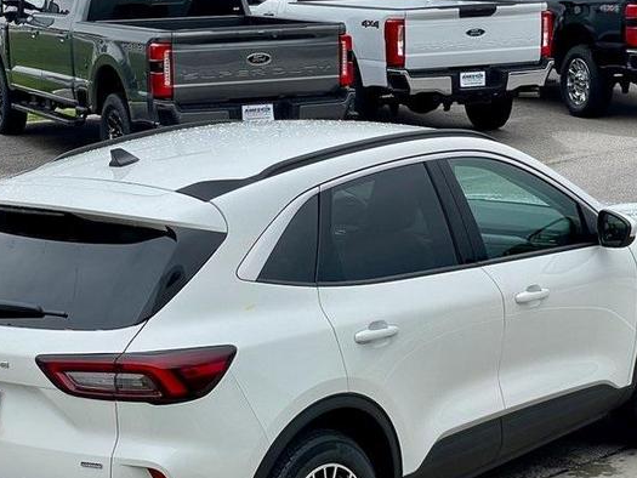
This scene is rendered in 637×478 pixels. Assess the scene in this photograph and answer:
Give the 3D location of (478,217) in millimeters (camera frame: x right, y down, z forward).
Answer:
(632, -83, 5983)

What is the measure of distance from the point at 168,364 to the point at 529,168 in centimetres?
230

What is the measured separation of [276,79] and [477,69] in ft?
11.5

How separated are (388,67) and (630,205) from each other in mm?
8820

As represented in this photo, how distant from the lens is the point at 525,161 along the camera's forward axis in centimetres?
631

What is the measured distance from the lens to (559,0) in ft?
61.4

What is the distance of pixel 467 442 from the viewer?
224 inches

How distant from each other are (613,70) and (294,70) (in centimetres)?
596

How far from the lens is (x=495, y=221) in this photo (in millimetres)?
6094

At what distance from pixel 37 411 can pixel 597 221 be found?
276 cm

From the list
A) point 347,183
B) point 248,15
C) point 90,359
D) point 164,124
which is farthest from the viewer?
point 248,15

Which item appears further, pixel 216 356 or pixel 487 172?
pixel 487 172

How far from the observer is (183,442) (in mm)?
4594

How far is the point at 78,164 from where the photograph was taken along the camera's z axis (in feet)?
18.6

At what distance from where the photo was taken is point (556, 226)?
250 inches

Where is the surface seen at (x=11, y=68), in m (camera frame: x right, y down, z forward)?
(-3.49, -1.94, 17.13)

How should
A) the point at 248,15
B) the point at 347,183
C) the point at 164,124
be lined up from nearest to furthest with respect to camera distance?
the point at 347,183, the point at 164,124, the point at 248,15

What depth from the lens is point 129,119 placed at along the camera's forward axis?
1374 cm

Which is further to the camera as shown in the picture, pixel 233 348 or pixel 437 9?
pixel 437 9

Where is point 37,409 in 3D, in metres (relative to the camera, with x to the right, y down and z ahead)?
(-0.89, 0.54, 4.72)

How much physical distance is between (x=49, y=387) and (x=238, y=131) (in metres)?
1.92

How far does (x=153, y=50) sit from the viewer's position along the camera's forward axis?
42.7 feet

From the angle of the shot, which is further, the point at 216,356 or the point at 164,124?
the point at 164,124
